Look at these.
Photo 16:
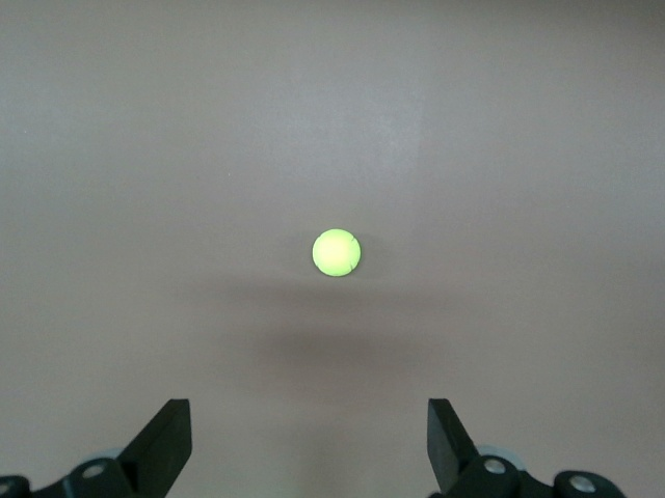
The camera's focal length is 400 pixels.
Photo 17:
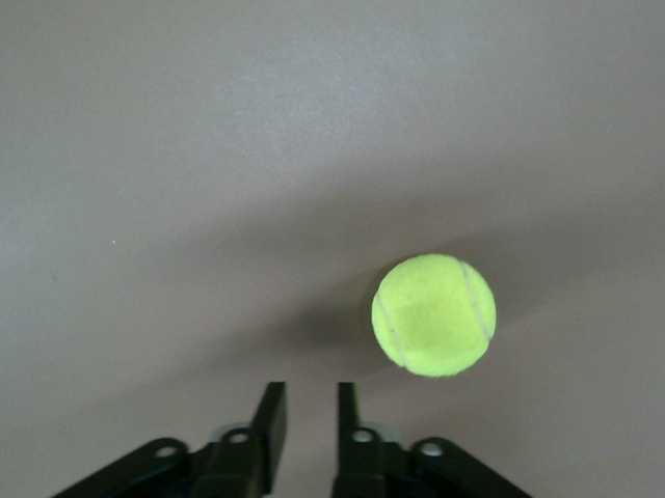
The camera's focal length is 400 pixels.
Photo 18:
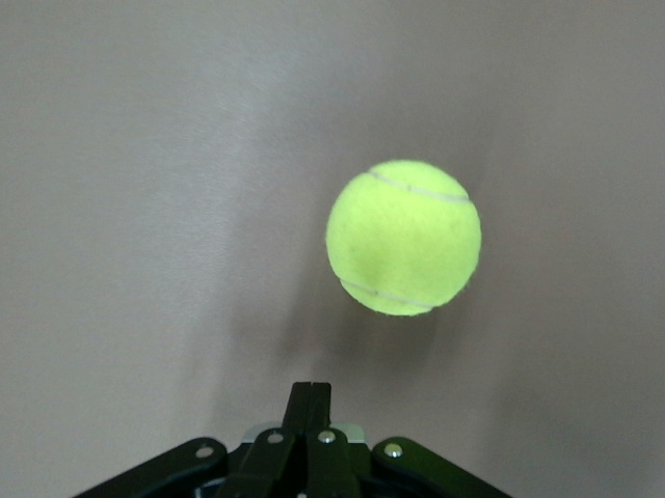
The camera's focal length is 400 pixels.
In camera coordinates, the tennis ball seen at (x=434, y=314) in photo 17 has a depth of 20 cm.
